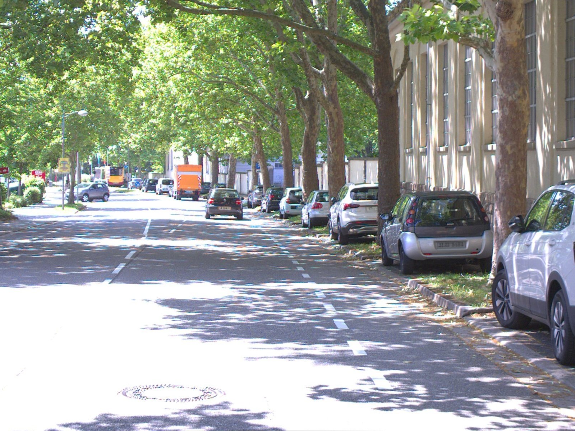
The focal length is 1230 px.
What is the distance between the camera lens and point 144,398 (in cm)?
925

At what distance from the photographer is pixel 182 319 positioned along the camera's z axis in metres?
14.6

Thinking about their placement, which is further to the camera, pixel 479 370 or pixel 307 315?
pixel 307 315

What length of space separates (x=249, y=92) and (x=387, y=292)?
45035 millimetres

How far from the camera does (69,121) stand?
252 feet

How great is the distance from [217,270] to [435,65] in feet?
72.2

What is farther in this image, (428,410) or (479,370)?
(479,370)

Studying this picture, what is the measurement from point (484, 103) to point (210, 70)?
99.7 ft

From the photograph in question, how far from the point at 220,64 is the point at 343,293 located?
158ft

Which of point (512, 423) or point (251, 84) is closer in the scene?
point (512, 423)

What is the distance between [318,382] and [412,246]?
1239cm

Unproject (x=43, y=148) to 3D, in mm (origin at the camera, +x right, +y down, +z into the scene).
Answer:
(-15585, -4240, 78362)

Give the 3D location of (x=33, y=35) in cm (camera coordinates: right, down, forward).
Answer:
(-883, -624, 4267)

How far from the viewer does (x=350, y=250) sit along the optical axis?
30133 millimetres

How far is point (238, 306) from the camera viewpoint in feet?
53.5

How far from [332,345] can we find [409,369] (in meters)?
1.68

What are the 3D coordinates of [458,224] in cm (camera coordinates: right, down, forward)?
(299, 15, 2161)

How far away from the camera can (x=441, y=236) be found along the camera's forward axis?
2160 cm

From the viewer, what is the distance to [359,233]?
3362cm

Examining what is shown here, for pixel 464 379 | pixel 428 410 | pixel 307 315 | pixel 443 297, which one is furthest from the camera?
pixel 443 297

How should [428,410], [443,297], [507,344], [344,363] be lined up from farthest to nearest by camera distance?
[443,297]
[507,344]
[344,363]
[428,410]

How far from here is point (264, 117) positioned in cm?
7585

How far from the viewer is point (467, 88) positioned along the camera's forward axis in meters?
36.4
